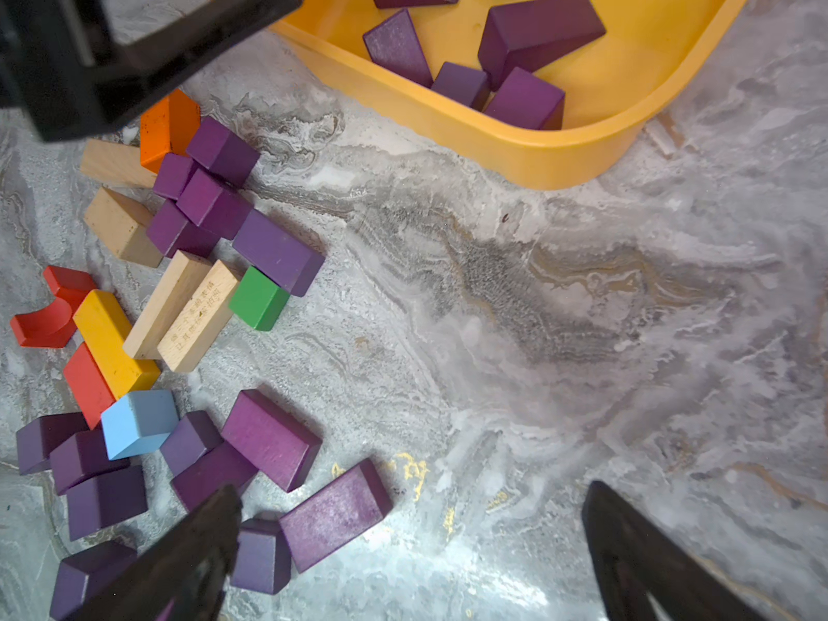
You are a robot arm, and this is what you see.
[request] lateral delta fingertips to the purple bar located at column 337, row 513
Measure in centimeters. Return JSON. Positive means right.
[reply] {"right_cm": -3.8}
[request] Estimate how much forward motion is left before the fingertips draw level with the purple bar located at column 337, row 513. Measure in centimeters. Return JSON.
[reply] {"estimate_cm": 5.7}
